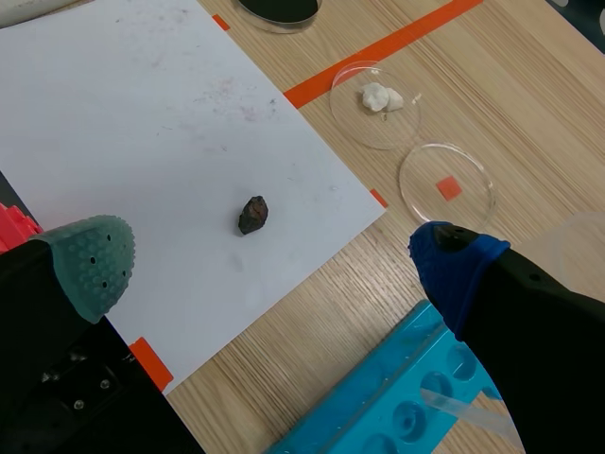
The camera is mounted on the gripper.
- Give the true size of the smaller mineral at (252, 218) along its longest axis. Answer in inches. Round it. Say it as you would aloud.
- one inch
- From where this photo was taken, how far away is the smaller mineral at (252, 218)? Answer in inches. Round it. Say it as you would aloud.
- ten inches
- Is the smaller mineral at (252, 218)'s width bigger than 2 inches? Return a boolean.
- false
